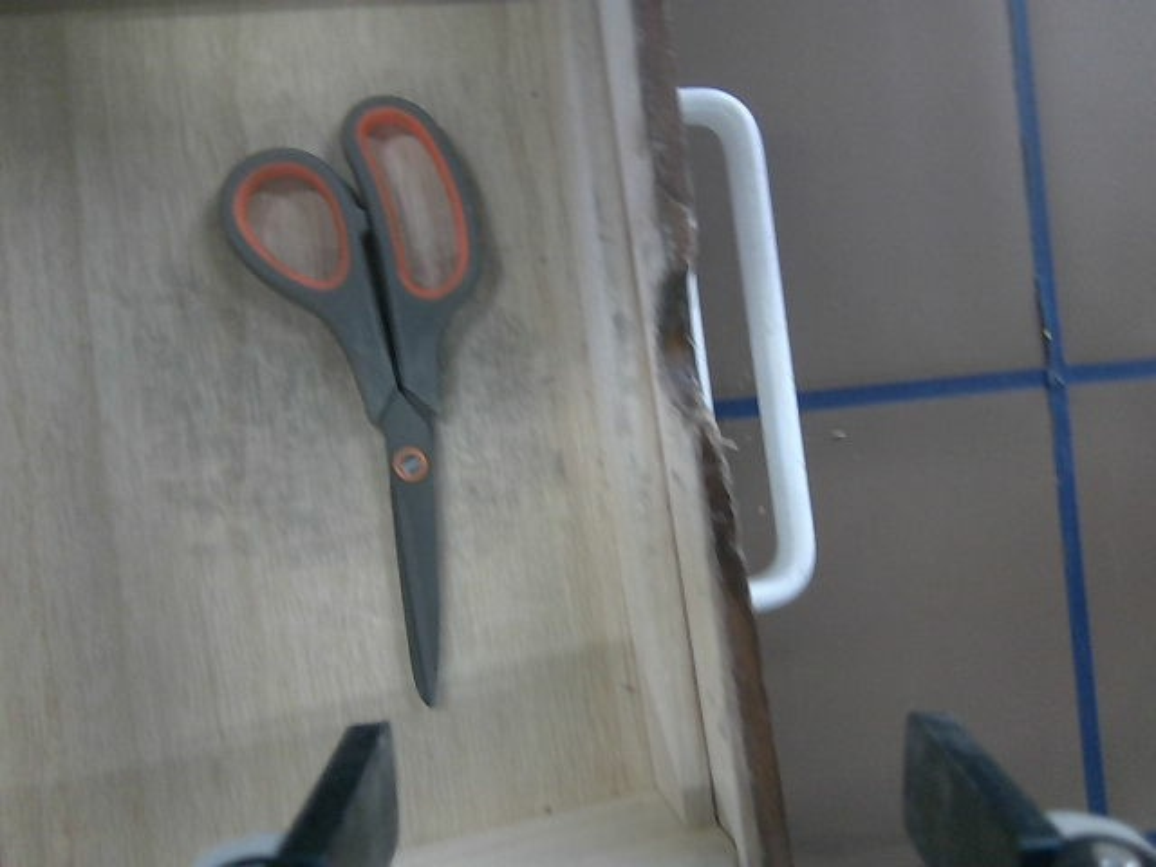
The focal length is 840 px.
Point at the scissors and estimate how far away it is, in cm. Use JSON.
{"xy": [403, 270], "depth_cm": 27.0}
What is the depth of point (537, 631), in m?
0.283
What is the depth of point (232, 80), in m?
0.268
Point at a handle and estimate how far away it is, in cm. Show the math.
Pixel: (712, 109)
Endpoints: (717, 91), (790, 600)
Span in the image = sqrt((790 - 717)**2 + (600 - 91)**2) = 514 px
True span ~ 16.1 cm
Depth = focal length * true span / span in the image = 840 * 16.1 / 514 = 26.3 cm
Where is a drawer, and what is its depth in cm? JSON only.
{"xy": [203, 622], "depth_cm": 26.5}
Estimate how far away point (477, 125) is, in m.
0.284
